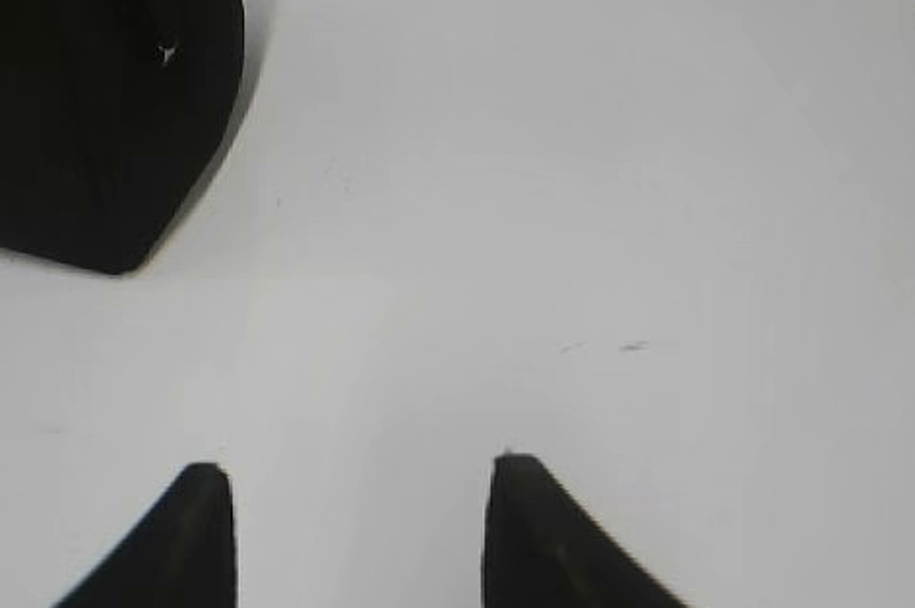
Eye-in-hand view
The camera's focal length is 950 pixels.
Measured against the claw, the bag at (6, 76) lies left.
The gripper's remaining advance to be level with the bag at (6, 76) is 0.253m.
